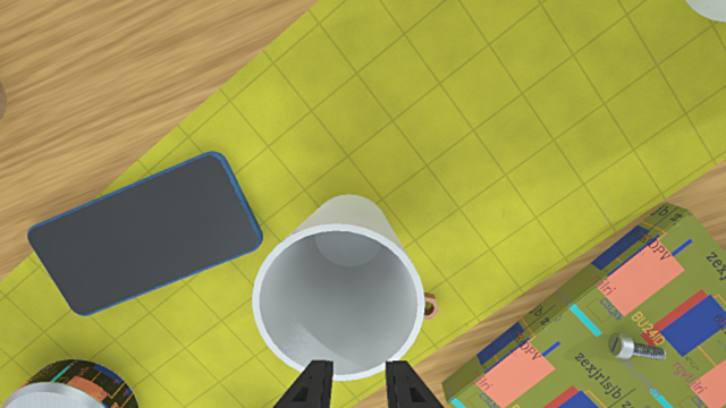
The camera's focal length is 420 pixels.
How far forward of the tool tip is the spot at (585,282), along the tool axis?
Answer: Approx. 0.144 metres.
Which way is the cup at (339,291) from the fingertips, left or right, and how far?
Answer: Left 0.013 metres.
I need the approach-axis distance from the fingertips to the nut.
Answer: Approx. 0.154 metres.
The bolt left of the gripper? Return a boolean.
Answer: False
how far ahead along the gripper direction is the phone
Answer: Approx. 0.155 metres.
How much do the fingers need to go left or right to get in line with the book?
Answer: Right 0.156 metres.
